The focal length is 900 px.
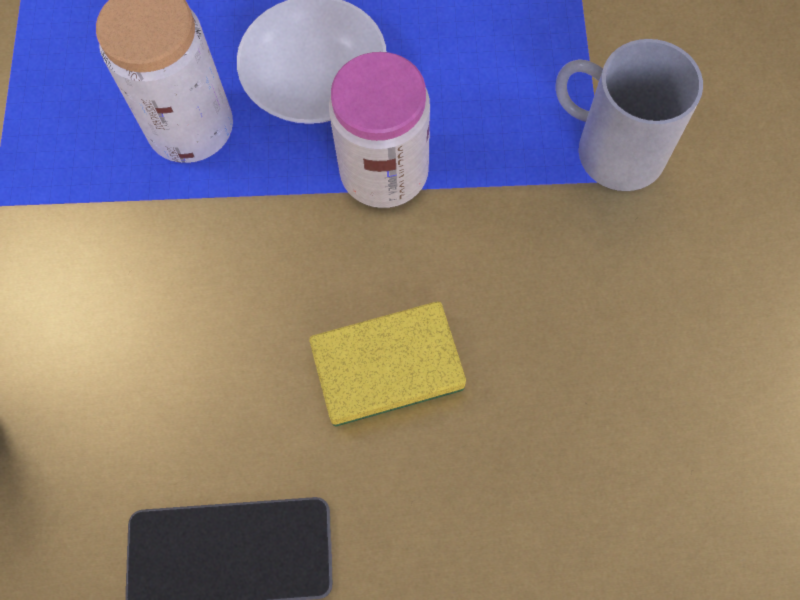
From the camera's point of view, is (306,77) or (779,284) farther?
(306,77)

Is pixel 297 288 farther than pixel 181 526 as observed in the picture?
Yes

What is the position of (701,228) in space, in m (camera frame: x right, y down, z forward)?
(0.265, -0.063, 0.791)

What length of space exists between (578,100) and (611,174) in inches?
3.75

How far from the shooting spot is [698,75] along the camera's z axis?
714 millimetres

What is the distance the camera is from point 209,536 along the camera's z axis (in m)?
0.699

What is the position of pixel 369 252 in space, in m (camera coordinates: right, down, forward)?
(-0.027, -0.042, 0.790)

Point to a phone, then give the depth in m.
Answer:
(231, 551), 0.695 m

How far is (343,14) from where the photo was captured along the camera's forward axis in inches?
33.42

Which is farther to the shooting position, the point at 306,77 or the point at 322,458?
the point at 306,77

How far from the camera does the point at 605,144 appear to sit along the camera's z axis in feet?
2.469

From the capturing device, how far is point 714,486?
71.3 centimetres

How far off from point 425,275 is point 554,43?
0.882ft

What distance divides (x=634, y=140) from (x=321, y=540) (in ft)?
1.323

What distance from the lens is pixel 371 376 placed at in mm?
724

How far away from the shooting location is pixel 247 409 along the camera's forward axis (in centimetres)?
74.3

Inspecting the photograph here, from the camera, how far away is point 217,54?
0.864 m

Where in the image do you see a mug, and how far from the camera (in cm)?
(642, 93), 79.1 cm

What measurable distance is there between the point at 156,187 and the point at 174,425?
221 mm
